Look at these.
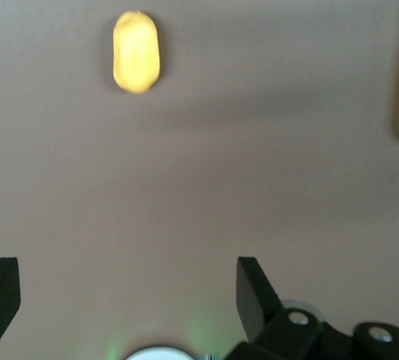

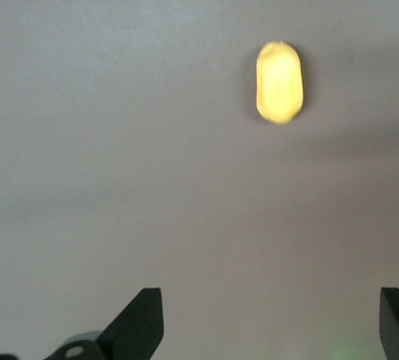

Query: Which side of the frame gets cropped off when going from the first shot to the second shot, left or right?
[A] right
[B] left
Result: A
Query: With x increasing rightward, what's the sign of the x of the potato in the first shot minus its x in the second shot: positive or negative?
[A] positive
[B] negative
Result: B
